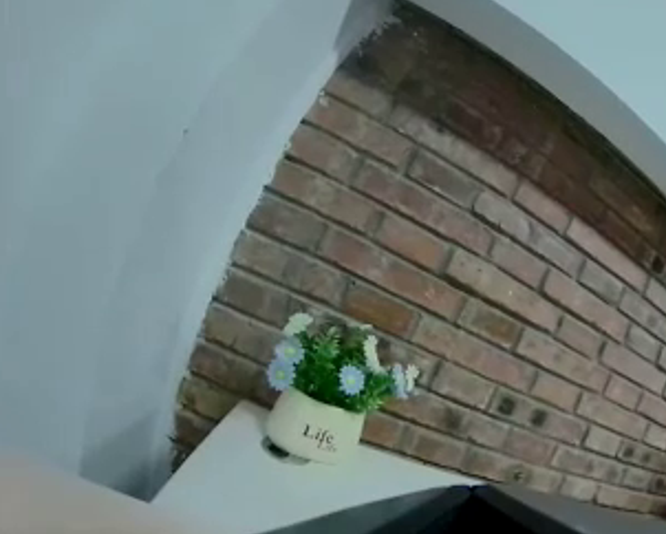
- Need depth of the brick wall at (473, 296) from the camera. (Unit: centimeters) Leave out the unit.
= 49
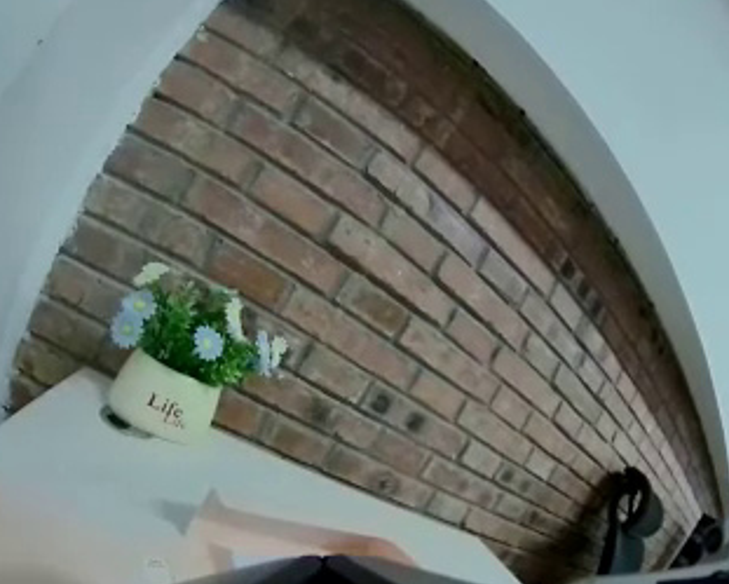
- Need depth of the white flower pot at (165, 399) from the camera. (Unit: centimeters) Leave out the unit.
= 32
